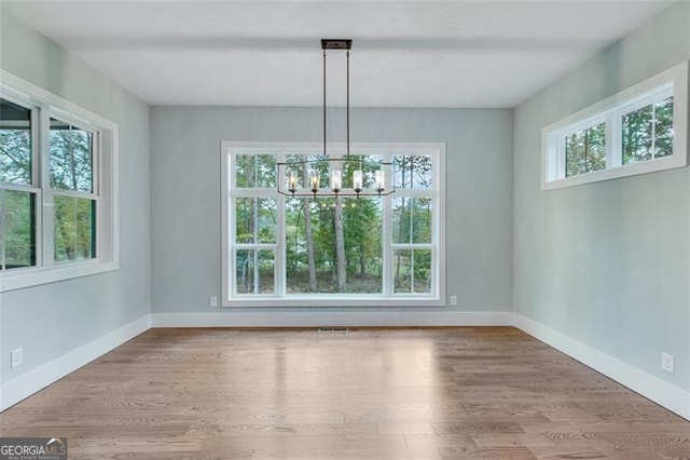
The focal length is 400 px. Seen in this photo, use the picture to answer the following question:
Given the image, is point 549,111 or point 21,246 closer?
point 21,246

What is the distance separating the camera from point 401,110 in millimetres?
5145

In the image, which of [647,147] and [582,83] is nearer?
[647,147]

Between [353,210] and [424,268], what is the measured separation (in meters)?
1.23

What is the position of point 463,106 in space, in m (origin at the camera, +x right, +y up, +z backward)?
(1.49, 1.56, -5.07)

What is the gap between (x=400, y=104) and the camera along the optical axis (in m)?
4.95

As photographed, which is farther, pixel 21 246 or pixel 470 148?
pixel 470 148

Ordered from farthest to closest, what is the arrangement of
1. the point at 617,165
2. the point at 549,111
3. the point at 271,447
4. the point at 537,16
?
1. the point at 549,111
2. the point at 617,165
3. the point at 537,16
4. the point at 271,447

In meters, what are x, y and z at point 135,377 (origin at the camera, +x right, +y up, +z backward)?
(-1.79, -1.26, -3.43)

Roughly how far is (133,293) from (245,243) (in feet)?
4.64

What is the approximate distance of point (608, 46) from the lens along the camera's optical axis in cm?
342

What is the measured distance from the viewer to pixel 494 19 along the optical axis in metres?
2.95

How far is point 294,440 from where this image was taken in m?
2.41

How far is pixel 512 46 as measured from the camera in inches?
133

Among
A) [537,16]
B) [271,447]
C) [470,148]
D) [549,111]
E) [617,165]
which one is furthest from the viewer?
[470,148]

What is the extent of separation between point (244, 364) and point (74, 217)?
6.96ft

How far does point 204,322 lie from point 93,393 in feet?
6.65

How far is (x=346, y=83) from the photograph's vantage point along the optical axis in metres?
4.21

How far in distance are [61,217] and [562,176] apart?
16.4 feet

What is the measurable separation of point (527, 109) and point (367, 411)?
3984 mm

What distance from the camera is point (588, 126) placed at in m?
3.92

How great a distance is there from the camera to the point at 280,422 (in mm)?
2621

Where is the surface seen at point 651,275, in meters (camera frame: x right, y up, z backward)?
(2.28, -0.34, -2.98)
